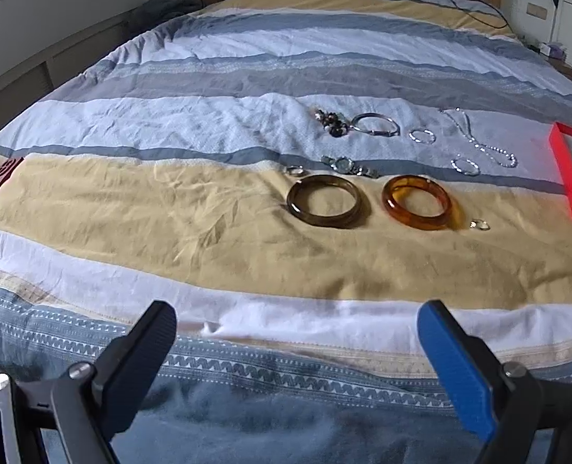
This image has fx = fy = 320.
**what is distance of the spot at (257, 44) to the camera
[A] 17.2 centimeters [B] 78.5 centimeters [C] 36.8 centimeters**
B

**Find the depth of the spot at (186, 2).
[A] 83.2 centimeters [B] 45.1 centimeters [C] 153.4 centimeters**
C

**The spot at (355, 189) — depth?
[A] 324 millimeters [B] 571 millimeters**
A

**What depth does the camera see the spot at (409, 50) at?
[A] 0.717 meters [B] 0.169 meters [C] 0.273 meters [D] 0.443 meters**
A

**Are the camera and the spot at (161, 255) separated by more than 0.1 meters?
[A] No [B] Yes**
B

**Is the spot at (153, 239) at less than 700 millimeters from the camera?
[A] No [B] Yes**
B

